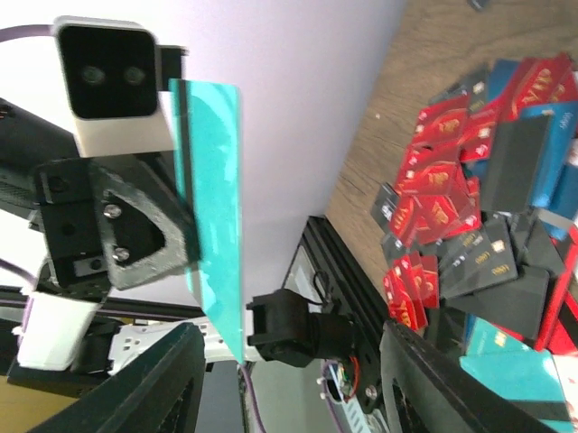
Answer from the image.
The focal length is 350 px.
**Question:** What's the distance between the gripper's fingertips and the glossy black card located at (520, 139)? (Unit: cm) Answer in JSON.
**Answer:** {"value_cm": 31.2}

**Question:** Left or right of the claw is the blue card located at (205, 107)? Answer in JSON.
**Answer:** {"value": "left"}

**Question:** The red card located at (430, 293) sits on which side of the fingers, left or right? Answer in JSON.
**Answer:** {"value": "right"}

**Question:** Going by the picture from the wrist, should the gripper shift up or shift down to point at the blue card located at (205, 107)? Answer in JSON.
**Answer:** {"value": "up"}

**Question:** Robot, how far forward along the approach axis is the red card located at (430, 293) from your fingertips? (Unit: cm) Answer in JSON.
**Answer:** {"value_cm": 23.3}

